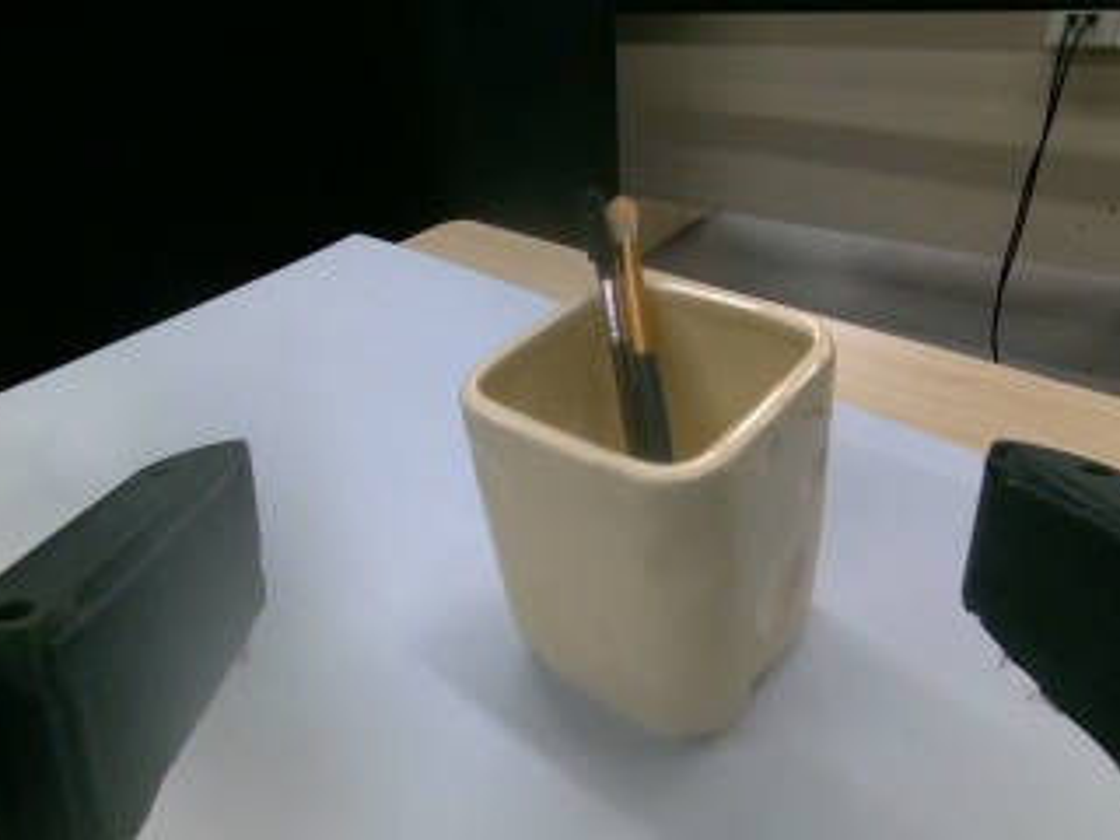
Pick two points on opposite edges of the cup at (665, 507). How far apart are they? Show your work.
Physical span: about 9.7 cm
Endpoints: (480, 493), (819, 520)
Apparent span = sqrt((819 - 480)^2 + (520 - 493)^2) = 340 px
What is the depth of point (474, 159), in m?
1.211
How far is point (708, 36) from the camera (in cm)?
144.1
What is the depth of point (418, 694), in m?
0.257
